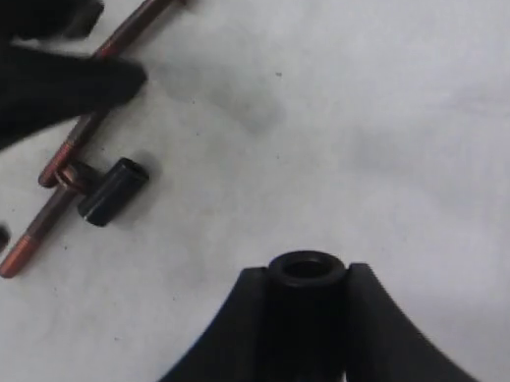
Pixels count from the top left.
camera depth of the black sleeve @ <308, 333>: 10.7cm
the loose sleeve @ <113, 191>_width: 1.7cm
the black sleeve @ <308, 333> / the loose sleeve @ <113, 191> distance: 16.8cm
